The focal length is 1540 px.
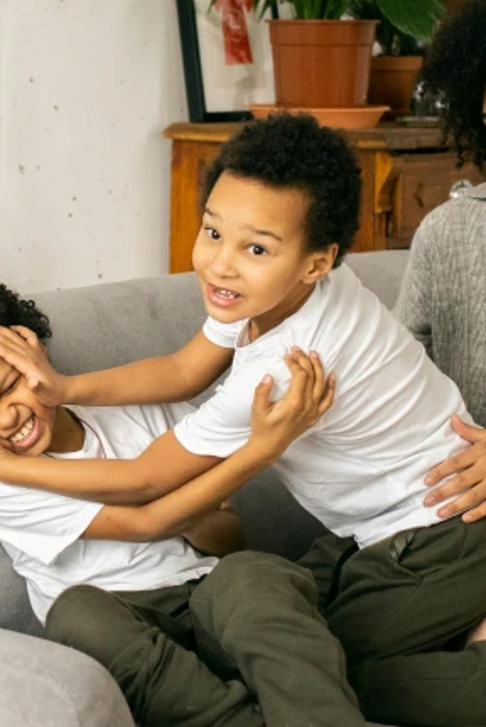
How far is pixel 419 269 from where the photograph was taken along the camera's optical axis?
7.35ft

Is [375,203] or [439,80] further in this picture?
[375,203]

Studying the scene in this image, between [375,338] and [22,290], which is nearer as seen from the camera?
[375,338]

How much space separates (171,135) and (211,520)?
1.61 metres

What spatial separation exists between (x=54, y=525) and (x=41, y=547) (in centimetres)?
4

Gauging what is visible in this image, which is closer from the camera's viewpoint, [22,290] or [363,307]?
[363,307]

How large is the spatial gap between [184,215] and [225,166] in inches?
68.6

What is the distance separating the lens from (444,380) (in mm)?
1895

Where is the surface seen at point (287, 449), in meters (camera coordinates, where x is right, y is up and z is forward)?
(0.05, -0.10, 1.86)

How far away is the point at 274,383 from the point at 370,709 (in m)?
0.40

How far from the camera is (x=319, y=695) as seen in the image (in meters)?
1.55

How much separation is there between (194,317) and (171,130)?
1296mm

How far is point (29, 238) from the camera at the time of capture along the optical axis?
10.9 ft

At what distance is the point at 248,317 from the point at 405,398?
0.21 meters

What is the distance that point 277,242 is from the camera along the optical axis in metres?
1.72

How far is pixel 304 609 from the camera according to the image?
1.66 metres

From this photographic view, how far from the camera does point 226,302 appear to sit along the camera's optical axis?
1738 millimetres

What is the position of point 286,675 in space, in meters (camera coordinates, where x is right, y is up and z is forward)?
(0.04, -0.32, 1.57)

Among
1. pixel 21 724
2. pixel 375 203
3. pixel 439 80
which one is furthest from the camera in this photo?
pixel 375 203

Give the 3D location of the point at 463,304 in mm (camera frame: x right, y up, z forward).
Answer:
(312, 84, 2176)

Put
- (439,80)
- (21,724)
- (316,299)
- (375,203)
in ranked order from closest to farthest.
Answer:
(21,724)
(316,299)
(439,80)
(375,203)

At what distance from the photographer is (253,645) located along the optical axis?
1611 mm

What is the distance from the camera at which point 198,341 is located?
6.56ft
